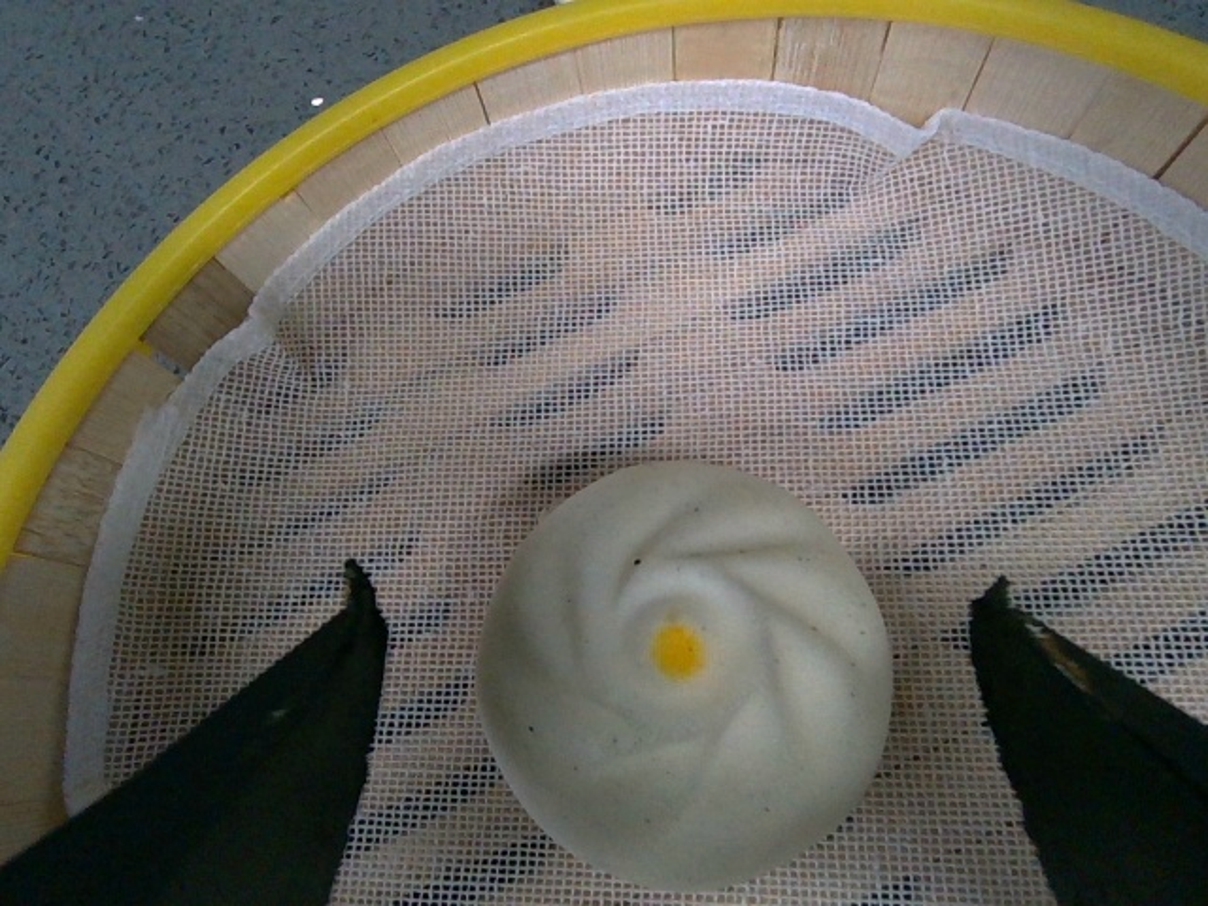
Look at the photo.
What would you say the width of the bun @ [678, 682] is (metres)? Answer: About 0.053m, judging by the image.
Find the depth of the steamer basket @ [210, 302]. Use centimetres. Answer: 12.3cm or so.
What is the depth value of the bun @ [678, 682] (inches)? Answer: The depth is 3.4in.
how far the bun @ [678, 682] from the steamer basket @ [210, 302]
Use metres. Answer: That's roughly 0.096m.
